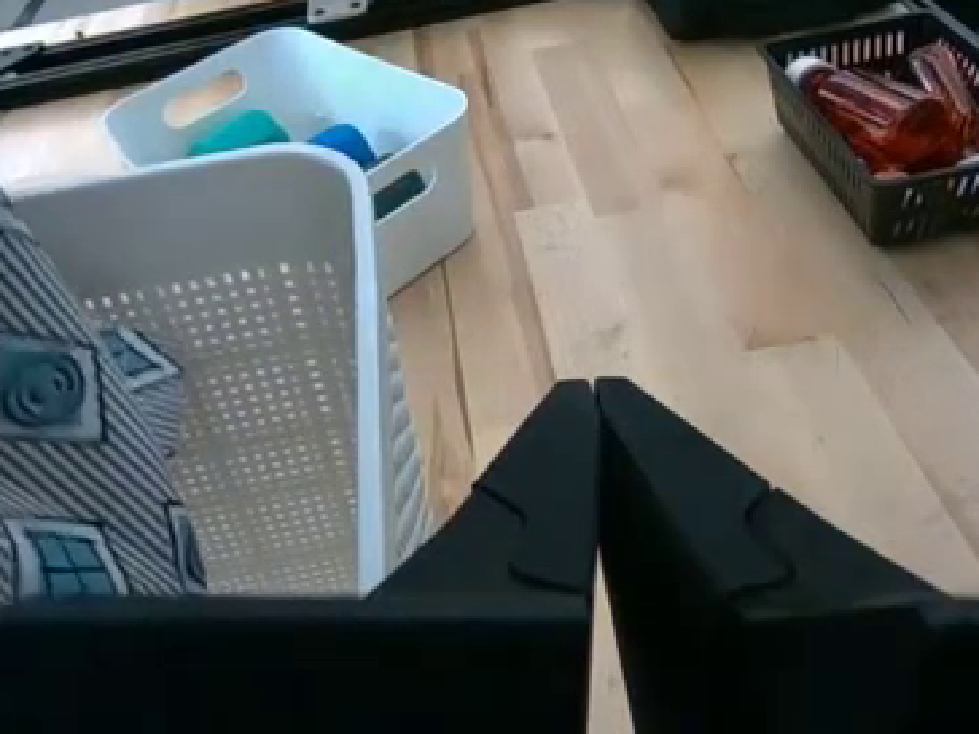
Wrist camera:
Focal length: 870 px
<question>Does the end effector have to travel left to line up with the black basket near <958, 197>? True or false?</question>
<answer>False.</answer>
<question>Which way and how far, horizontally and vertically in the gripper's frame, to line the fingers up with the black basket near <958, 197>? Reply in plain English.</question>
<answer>To line the gripper up with the black basket near <958, 197> in its own frame, it should move 0.207 metres right and 0.062 metres down.</answer>
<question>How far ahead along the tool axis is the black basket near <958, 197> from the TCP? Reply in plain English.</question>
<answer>Along where the gripper points, the separation between its tips and the black basket near <958, 197> is 0.315 metres.</answer>
